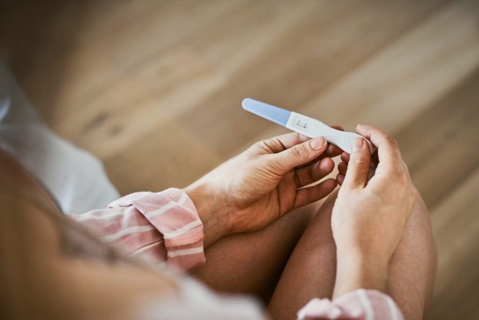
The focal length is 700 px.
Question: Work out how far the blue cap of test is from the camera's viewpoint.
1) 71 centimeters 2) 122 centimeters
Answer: 1

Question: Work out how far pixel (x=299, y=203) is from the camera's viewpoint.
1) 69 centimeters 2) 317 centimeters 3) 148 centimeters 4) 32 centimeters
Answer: 1

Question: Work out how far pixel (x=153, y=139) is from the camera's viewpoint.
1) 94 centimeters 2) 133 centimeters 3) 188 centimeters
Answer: 1

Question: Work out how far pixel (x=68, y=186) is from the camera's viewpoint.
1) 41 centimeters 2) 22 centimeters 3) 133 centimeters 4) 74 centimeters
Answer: 4

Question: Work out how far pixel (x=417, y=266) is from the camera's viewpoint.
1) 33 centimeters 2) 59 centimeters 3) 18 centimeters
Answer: 2

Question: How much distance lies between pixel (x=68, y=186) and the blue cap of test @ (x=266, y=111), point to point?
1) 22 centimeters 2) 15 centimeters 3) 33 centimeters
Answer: 1

